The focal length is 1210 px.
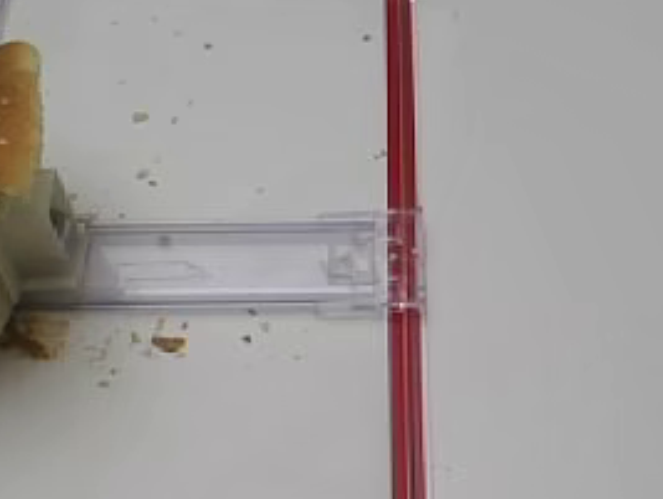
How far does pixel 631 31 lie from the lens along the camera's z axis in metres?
0.466

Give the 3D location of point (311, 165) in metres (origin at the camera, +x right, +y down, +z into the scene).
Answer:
(-0.007, -0.030, 0.433)

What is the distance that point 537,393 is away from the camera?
0.376 metres

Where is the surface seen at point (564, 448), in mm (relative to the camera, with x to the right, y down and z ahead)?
(70, 60, 365)

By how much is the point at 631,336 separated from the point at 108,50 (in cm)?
22.7

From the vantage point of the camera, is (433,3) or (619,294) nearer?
(619,294)

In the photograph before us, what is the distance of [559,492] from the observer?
356mm

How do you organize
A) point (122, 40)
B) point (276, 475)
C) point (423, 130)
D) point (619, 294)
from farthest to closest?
1. point (122, 40)
2. point (423, 130)
3. point (619, 294)
4. point (276, 475)

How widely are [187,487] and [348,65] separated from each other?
179 mm

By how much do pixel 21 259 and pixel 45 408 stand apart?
4.7 cm

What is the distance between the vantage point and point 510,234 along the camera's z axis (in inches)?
16.20

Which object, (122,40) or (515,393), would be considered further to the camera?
(122,40)

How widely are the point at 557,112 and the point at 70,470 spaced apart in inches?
8.38

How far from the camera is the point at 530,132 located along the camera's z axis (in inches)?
17.23

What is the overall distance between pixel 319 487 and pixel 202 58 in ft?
0.608

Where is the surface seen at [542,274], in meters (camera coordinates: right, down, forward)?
(0.070, 0.008, 0.401)

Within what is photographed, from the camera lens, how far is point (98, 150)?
44.1 centimetres

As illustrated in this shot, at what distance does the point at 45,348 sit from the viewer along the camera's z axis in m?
0.393

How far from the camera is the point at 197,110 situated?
45.1 centimetres

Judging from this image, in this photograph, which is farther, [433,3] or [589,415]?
[433,3]

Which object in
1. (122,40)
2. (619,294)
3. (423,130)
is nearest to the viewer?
(619,294)

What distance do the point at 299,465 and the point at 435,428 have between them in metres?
0.043

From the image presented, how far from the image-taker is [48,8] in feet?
1.595
